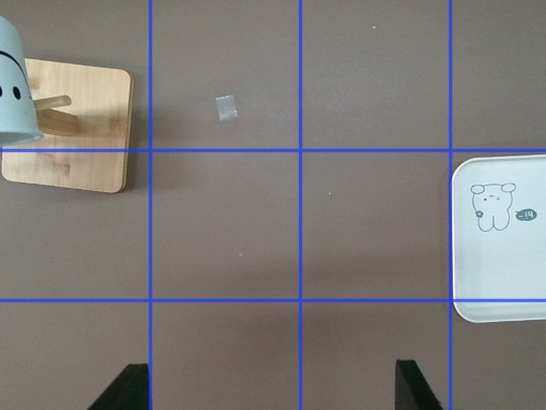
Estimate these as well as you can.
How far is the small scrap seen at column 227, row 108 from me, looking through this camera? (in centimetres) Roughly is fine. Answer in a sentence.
Measured from the camera, the small scrap seen at column 227, row 108 is 55 cm away.
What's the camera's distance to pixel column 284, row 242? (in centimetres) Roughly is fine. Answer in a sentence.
The range from the camera to pixel column 284, row 242 is 55 cm.
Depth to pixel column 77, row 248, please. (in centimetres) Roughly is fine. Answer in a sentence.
The estimated depth of pixel column 77, row 248 from the camera is 58 cm.
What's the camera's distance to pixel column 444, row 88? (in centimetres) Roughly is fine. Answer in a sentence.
In camera coordinates, pixel column 444, row 88 has a depth of 52 cm.
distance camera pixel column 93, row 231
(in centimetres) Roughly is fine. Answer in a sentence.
The camera is separated from pixel column 93, row 231 by 57 cm.
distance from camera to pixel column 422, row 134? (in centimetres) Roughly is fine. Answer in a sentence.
The range from the camera to pixel column 422, row 134 is 53 cm.
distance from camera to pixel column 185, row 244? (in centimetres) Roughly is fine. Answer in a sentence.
From the viewpoint of this photo, pixel column 185, row 244 is 56 cm away.
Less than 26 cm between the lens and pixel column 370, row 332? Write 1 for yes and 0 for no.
0
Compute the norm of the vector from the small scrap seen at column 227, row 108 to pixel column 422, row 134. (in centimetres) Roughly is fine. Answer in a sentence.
Measured point to point, the small scrap seen at column 227, row 108 and pixel column 422, row 134 are 26 cm apart.
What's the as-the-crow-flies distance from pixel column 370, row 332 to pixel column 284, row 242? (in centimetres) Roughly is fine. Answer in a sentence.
The Euclidean distance from pixel column 370, row 332 to pixel column 284, row 242 measures 17 cm.
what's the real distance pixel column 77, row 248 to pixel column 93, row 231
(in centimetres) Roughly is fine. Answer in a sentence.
Between pixel column 77, row 248 and pixel column 93, row 231, the distance is 3 cm.
